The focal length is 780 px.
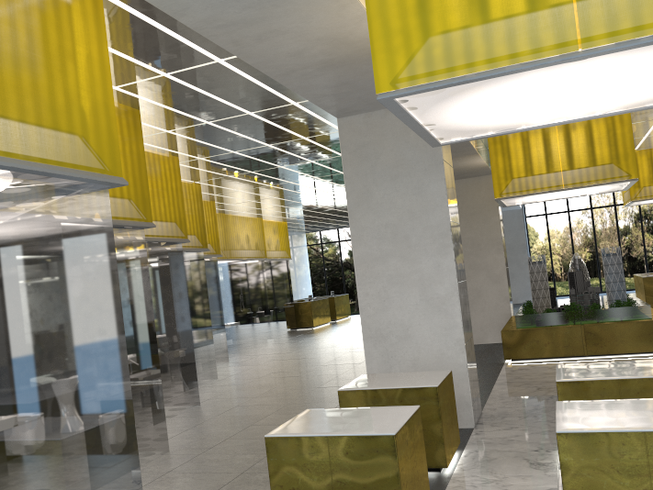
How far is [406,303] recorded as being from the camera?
13.7m

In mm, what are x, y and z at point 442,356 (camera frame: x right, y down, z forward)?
(1821, 1838, 13504)

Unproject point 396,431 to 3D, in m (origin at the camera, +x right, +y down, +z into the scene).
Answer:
(0.63, 1.76, 7.64)

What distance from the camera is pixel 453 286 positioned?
44.2ft

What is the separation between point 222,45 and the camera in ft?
28.9

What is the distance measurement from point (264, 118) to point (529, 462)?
8.25 m

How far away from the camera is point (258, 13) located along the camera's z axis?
8.00 meters

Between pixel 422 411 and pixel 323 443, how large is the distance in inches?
119

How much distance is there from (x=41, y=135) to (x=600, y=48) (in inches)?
177

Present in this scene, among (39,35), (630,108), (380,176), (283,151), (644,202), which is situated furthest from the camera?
(644,202)

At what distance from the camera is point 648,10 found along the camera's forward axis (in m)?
6.54

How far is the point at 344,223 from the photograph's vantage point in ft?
165

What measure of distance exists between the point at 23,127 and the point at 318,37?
154 inches

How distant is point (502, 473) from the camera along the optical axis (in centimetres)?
1036

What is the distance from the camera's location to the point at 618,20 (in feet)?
21.6

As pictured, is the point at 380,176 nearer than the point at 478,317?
Yes

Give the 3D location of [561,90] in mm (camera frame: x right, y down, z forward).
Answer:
(2094, -1410, 8002)

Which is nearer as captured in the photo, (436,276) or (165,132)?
(436,276)

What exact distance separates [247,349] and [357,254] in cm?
2047

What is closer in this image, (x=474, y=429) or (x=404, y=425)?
(x=404, y=425)

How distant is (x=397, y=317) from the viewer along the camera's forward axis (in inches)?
539

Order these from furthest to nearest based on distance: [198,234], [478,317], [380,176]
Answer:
[478,317] → [198,234] → [380,176]

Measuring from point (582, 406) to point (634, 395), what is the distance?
6.38ft
